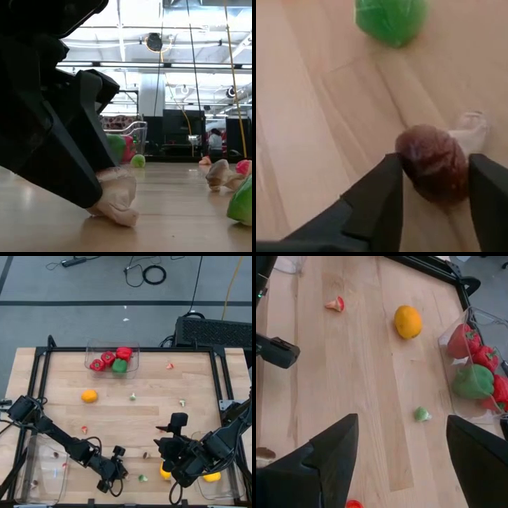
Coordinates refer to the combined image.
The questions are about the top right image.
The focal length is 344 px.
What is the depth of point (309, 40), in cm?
14.9
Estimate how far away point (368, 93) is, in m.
0.135
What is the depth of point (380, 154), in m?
0.124
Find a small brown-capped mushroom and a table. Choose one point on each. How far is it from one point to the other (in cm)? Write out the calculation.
Small brown-capped mushroom: at (433, 164), depth ≈ 10.2 cm
Table: at (275, 165), depth ≈ 12.5 cm
Gap across the image ≈ 5.6 cm
Depth gap = 12.5 - 10.2 = 2.3 cm
Total distance = sqrt(gap across the image^2 + depth gap^2) = sqrt(5.6^2 + 2.3^2) = 6.1 cm
